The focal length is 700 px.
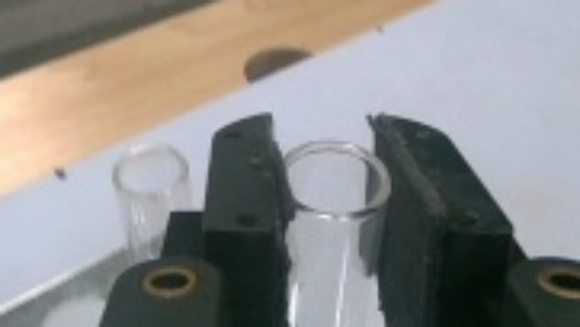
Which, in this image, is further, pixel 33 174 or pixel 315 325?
pixel 33 174

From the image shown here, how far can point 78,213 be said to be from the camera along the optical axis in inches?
10.78

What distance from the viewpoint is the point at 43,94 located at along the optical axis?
0.36m

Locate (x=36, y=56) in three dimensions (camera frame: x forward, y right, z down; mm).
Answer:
(1495, -558, -236)

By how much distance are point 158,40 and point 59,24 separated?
1.30 metres

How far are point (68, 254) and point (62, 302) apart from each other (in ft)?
0.35

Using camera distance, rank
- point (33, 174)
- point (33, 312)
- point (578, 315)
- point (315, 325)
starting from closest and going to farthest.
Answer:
point (578, 315) → point (315, 325) → point (33, 312) → point (33, 174)

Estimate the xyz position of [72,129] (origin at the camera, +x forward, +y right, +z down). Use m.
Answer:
(0.340, -0.109, -0.017)

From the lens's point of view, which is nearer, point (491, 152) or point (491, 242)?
point (491, 242)

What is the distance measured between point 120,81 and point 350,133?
0.13 m

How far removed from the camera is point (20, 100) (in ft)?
1.16

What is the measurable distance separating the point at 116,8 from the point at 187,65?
4.502 feet

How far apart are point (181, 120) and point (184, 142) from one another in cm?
1.7

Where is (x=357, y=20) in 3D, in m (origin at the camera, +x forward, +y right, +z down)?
(0.438, 0.041, -0.089)

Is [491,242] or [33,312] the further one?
[33,312]

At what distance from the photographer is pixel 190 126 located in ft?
1.05

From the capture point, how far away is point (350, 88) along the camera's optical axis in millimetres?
355

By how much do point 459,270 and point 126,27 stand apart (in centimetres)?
161.1

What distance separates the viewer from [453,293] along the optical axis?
82 millimetres

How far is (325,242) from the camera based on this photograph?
0.09 metres

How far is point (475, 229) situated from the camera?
79 millimetres

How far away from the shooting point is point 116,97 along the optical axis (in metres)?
0.36

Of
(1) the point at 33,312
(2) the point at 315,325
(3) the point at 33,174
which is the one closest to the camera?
(2) the point at 315,325
